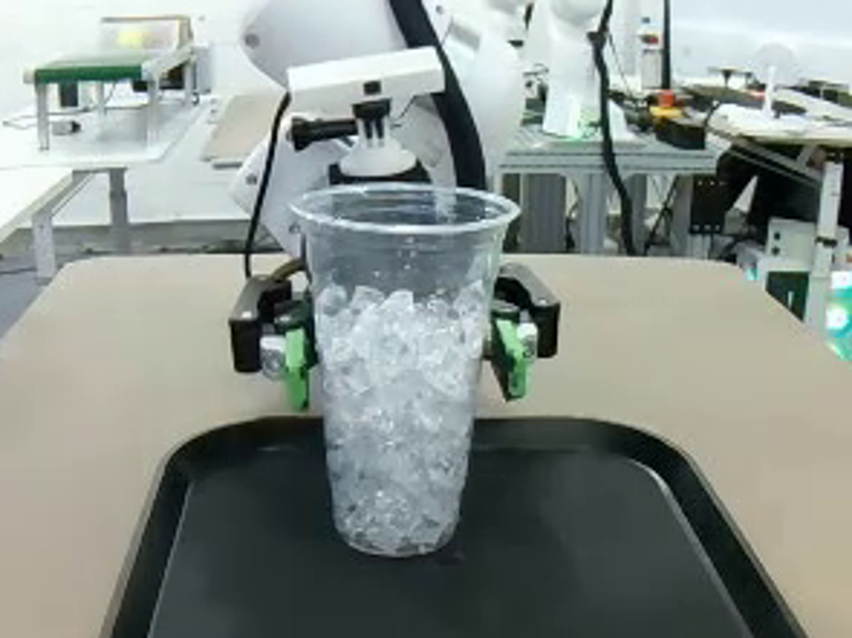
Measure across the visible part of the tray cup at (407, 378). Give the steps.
Real span ≈ 16.1 cm
Opposite edges: (407, 186), (407, 555)
Span in the image = 555 − 186 = 369 px
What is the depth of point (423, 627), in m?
0.407
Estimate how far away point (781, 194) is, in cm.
272.7
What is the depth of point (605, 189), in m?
2.509
